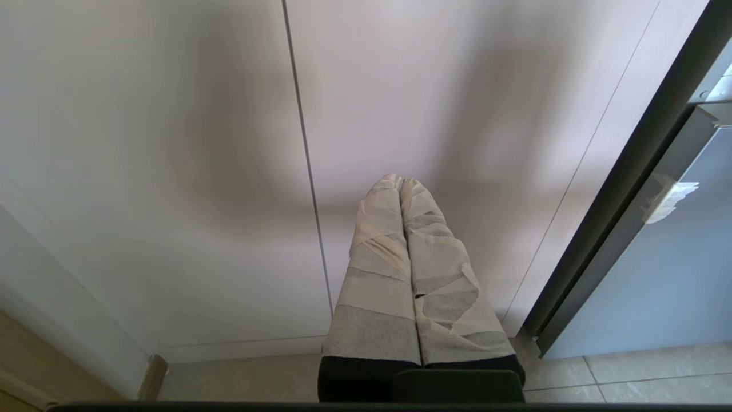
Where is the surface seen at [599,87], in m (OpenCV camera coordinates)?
(0.337, -0.177, 0.541)

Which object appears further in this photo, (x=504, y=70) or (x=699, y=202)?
(x=699, y=202)

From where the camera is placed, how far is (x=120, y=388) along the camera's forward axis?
856mm

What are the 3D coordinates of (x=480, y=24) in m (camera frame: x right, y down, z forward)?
(0.140, -0.226, 0.459)

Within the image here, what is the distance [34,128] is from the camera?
493mm

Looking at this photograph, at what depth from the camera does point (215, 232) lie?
670 mm

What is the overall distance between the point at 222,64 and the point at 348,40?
0.158 m

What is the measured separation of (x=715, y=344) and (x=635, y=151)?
2.967 feet

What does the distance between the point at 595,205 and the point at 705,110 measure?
268 mm

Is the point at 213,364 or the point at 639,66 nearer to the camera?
the point at 639,66

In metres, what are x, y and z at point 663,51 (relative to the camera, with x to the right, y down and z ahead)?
(0.408, -0.217, 0.514)

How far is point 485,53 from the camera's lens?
486 millimetres

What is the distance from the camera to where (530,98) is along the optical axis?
0.542 metres

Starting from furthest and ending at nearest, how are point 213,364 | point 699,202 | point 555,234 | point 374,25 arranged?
point 213,364, point 555,234, point 699,202, point 374,25

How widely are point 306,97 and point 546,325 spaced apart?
0.899 metres

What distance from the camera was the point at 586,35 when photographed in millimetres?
483

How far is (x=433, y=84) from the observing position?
20.08 inches

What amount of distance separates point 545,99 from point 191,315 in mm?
836

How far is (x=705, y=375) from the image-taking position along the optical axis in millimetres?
1061

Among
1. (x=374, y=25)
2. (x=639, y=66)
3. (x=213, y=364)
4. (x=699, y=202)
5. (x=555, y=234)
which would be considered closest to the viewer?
(x=374, y=25)

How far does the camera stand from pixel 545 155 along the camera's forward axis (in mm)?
625

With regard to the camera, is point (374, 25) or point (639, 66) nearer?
point (374, 25)

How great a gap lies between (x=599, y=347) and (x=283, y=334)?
0.859 m
